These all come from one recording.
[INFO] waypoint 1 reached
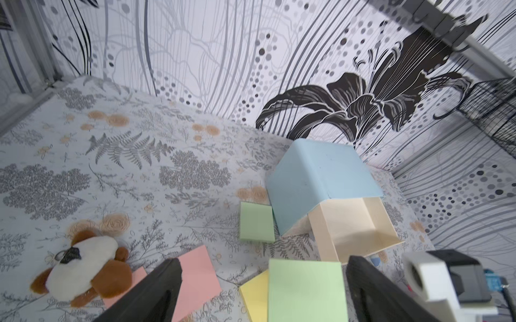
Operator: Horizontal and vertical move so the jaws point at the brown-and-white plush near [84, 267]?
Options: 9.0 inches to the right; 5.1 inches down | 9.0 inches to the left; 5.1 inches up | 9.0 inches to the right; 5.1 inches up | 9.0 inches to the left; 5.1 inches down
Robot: 9.0 inches to the left; 5.1 inches down
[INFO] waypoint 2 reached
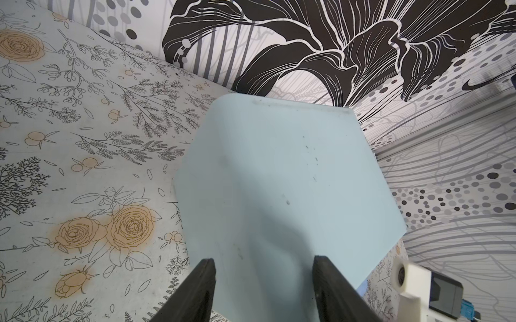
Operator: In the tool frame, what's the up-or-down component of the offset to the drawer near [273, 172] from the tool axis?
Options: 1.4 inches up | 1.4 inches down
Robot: 1.4 inches up
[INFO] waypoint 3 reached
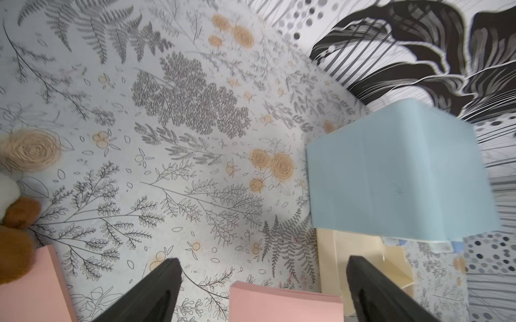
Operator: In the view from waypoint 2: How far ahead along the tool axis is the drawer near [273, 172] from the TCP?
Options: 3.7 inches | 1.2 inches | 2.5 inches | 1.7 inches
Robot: 1.2 inches
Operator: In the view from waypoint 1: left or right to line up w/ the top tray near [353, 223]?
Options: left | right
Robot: right
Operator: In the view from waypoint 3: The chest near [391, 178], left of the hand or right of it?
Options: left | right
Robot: right
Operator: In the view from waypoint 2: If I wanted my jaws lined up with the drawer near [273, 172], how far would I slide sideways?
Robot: 0.3 inches to the right
